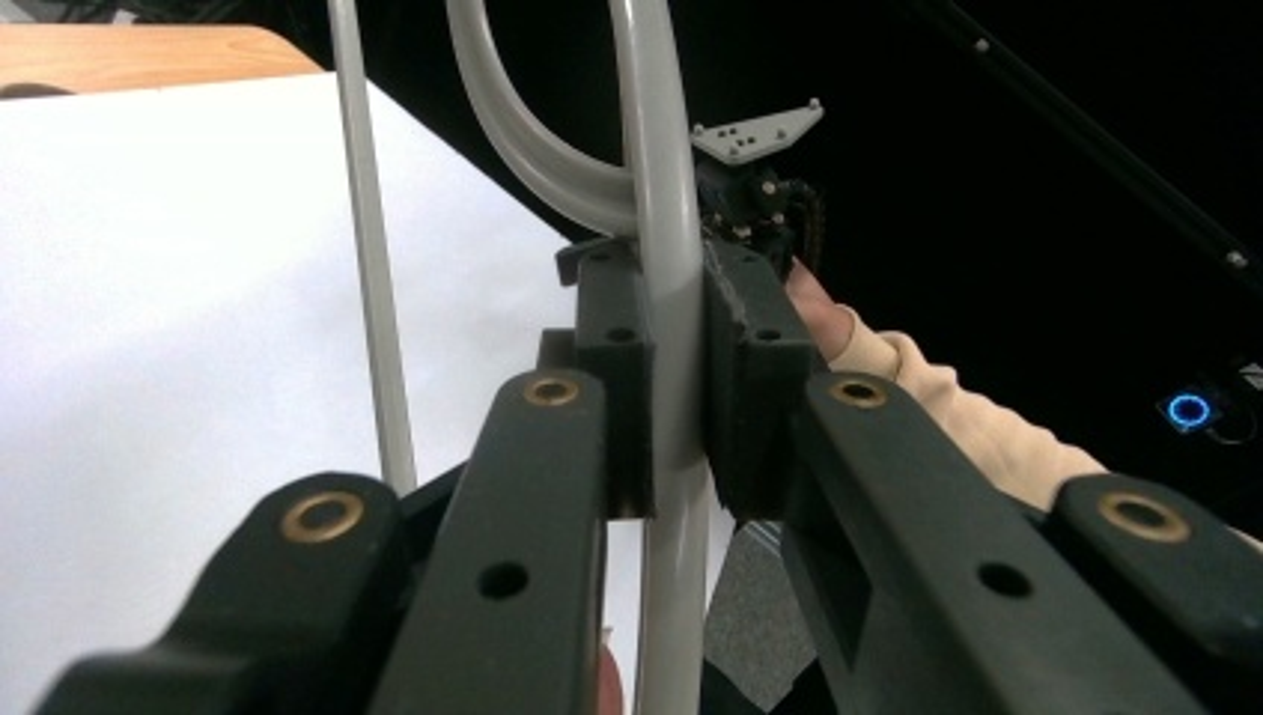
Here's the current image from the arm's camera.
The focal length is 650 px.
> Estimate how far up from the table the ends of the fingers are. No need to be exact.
23 centimeters.
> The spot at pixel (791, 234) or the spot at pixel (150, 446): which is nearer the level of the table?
The spot at pixel (150, 446).
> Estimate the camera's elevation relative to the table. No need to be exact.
28 centimeters.
